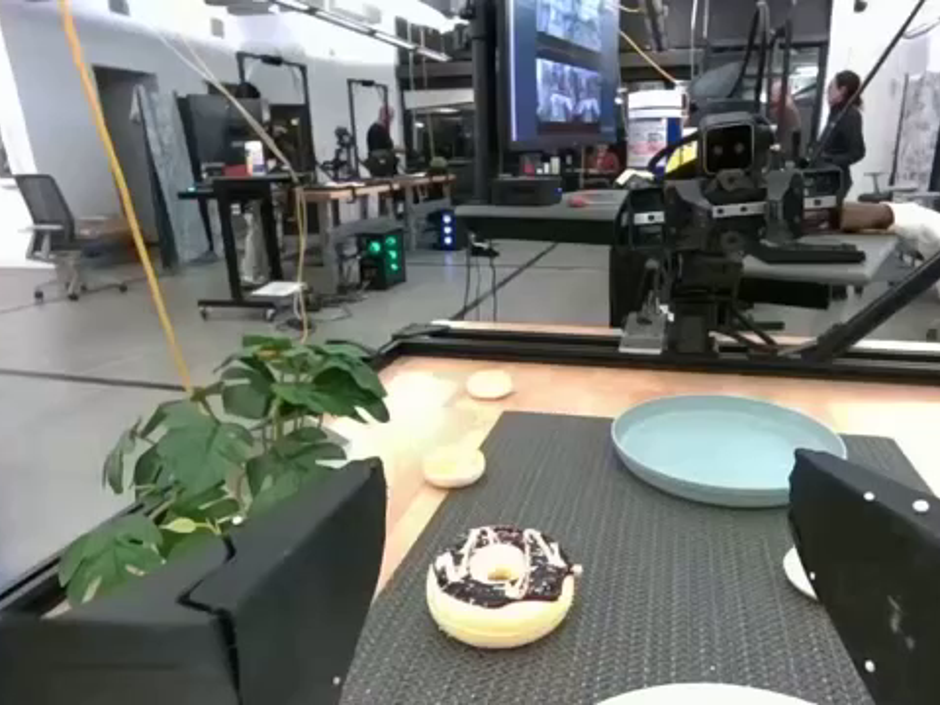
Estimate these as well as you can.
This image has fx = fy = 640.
Please report the left/right offset of the potted green plant at (x=230, y=449) from the gripper. [millimeters] Count right as positive.
Answer: -178
Determine the lateral and vertical displacement of the end effector required to align it with the donut at (x=504, y=576) in the gripper frame. [millimeters] Use signs: + is right and up.
Answer: -22, -179
Quick check: fingertips to the donut at (x=504, y=576), along the approach axis, how far? [millimeters]
Answer: 194
How far is the potted green plant at (x=230, y=449) from me, looking through this camera? [millimeters]
Answer: 359
